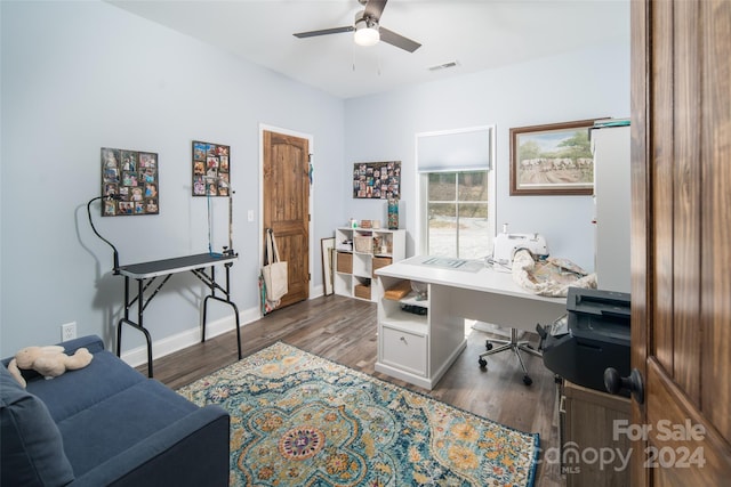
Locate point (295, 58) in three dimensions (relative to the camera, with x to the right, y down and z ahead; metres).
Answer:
(-0.73, -1.93, 3.57)

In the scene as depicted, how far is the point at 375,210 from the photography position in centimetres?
475

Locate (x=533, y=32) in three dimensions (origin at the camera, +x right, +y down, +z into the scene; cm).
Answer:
(148, -185, 299)

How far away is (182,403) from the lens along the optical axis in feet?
5.00

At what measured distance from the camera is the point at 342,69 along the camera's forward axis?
3.84 m

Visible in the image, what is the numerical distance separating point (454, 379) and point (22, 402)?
2.39m

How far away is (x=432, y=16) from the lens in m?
2.74

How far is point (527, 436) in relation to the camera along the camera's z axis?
193 cm

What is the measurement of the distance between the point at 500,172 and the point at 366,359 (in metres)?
2.50

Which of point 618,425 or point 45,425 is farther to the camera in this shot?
point 618,425

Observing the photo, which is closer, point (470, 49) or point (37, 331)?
point (37, 331)

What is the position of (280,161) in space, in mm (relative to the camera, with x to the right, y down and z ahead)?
(-1018, -984, 4082)

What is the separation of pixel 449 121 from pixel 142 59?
312 cm

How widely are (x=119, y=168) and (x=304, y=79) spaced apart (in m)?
2.37

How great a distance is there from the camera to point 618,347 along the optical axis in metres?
1.22

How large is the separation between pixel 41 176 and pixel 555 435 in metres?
3.64

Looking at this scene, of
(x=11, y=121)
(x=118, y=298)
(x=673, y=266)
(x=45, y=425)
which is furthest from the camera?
(x=118, y=298)

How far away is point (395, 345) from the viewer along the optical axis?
2594 mm

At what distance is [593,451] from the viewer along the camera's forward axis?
4.52 feet

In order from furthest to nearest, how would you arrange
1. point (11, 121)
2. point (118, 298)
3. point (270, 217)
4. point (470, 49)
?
point (270, 217) > point (470, 49) > point (118, 298) > point (11, 121)

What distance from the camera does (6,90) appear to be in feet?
7.04

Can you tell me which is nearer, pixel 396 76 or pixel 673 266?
pixel 673 266

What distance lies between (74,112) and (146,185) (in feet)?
2.16
